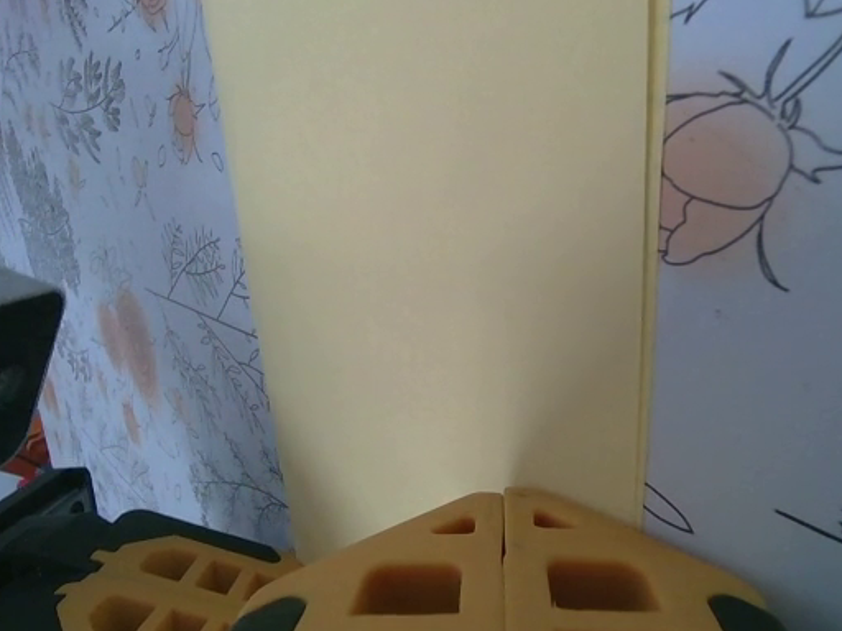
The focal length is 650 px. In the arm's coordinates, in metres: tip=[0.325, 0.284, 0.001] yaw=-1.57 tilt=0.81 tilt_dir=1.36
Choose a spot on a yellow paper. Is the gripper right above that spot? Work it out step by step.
Yellow paper: pixel (433, 58)
Spot straight below the gripper: (516, 518)
Offset right in the image ≈ -0.015 m
Offset up in the image ≈ 0.064 m
Image right, in the arm's axes = (cos(yaw), sin(yaw)) = (cos(-1.57), sin(-1.57)) = (0.001, -1.000)
Image up, in the arm's axes = (-sin(yaw), cos(yaw)) = (1.000, 0.001)
Move = offset right * image right + offset up * image up = -0.015 * (0.001, -1.000) + 0.064 * (1.000, 0.001) = (0.064, 0.015) m
Goal = tip + move = (0.325, 0.284) + (0.064, 0.015) = (0.389, 0.299) m
Length of the move = sqrt(0.064^2 + 0.015^2) = 0.066 m
Lined up (within 0.02 m)? 0.066 >= 0.02, so no
